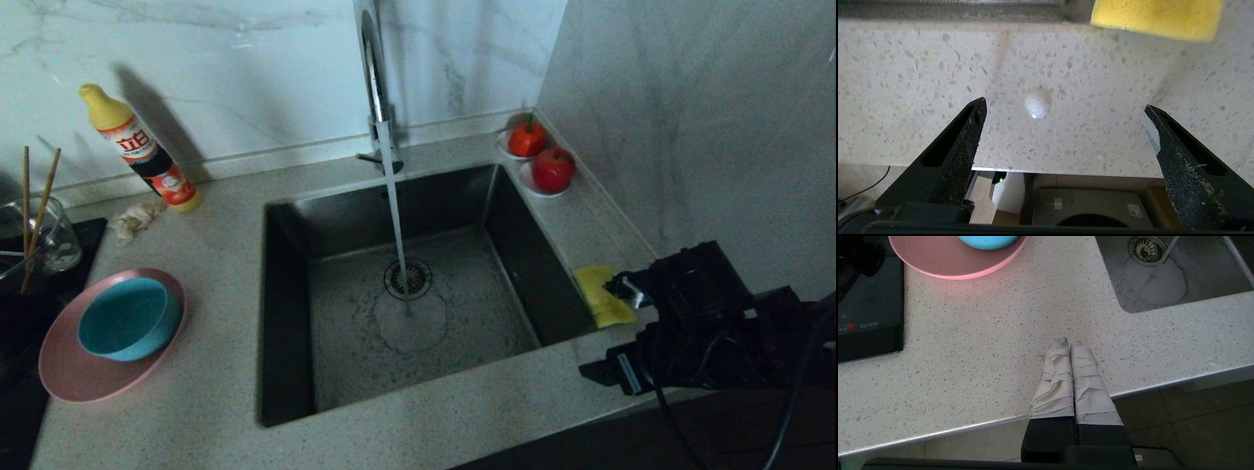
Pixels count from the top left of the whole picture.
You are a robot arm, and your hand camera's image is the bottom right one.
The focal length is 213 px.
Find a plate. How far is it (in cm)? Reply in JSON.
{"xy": [945, 265], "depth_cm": 29.6}
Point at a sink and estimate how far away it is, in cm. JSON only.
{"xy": [1211, 285], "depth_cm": 30.7}
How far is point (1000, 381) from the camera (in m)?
0.261
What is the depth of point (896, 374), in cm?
26.2
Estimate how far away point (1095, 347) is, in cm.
27.2
